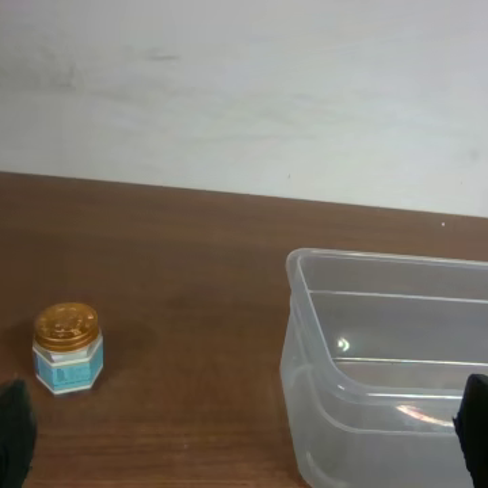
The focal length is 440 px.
Side of the container located at (407, 323) with respect to the end effector: left or right?
Options: left | right
-> right
How far does the hand need to go straight ahead to be even with the jar located at (67, 340)?
Options: 0.640 meters | 0.308 meters | 0.072 meters | 0.149 meters
-> 0.149 meters
how far till the fingertips are even with the container located at (407, 323)
Options: 0.034 meters | 0.218 meters | 0.064 meters | 0.118 meters
-> 0.218 meters
In which direction and by how much should the end effector translate sideways to align with the jar located at (67, 340)?
Options: 0.114 meters left | 0.114 meters right
-> 0.114 meters left
